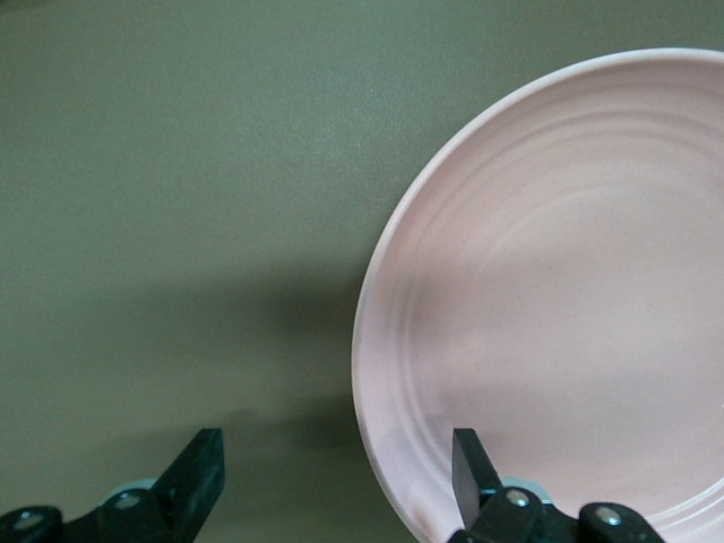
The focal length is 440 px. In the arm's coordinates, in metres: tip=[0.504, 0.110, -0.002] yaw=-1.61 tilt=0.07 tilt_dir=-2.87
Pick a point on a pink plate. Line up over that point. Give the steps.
Pink plate: at (566, 304)
Where the gripper would land: (338, 431)
Offset right in the image ≈ 0.087 m
Offset up in the image ≈ 0.048 m
Image right, in the arm's axes = (cos(yaw), sin(yaw)) = (cos(-1.61), sin(-1.61)) = (-0.039, -0.999)
Image up, in the arm's axes = (-sin(yaw), cos(yaw)) = (0.999, -0.039)
Move = offset right * image right + offset up * image up = 0.087 * (-0.039, -0.999) + 0.048 * (0.999, -0.039) = (0.045, -0.089) m
Goal = tip + move = (0.504, 0.110) + (0.045, -0.089) = (0.549, 0.021) m
Distance to move = sqrt(0.045^2 + (-0.089)^2) = 0.100 m
Lined up before the move (within 0.02 m)? 0.100 >= 0.02, so no
